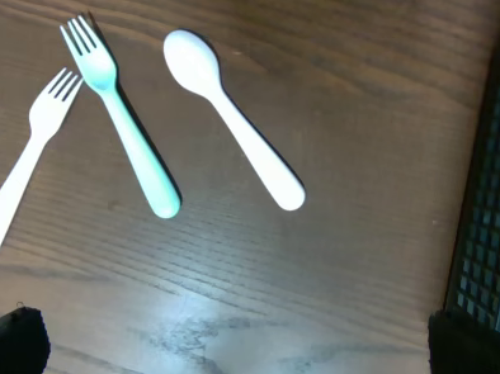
From the camera's view, does putting your hand on the right side of the white fork at (53, 102) and pushing move the white fork at (53, 102) toward the white spoon at (192, 58)?
no

From which side should air be blown at the mint-green plastic fork at (86, 47) to move it away from the photo's middle, left or right?
right

If columns are counted from the image's right edge, is the white fork at (53, 102)'s column number minus the white spoon at (192, 58)'s positive or negative?
positive

